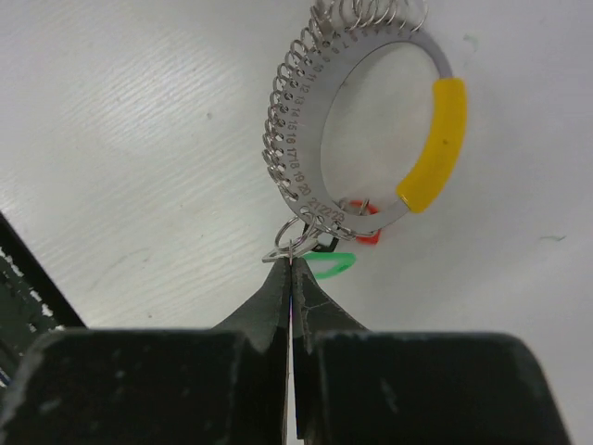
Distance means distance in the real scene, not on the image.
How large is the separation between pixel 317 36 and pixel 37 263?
0.758 ft

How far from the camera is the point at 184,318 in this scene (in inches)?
9.83

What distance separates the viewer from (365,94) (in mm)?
215

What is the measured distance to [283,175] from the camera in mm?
194

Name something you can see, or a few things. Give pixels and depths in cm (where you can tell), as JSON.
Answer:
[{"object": "silvery-grey ribbed keyring", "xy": [298, 158]}, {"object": "tiny green-tagged metal key", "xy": [332, 266], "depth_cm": 23.9}]

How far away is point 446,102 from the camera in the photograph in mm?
198

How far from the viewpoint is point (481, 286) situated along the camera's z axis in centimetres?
24.3

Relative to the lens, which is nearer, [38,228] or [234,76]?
[234,76]

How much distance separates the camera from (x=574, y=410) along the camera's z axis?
0.869 feet

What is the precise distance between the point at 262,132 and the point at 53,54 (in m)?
0.131

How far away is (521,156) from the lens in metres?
0.223

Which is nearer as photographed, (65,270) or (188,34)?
(188,34)

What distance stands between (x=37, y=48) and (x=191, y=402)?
0.258 metres

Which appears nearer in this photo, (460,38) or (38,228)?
(460,38)

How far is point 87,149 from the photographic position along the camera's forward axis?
0.734 ft

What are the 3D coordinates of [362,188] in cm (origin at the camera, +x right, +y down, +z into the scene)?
(4.2, -2.2, 22.8)

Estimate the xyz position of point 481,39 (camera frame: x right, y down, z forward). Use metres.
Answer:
(0.108, -0.107, 0.208)

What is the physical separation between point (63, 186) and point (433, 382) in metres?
0.258
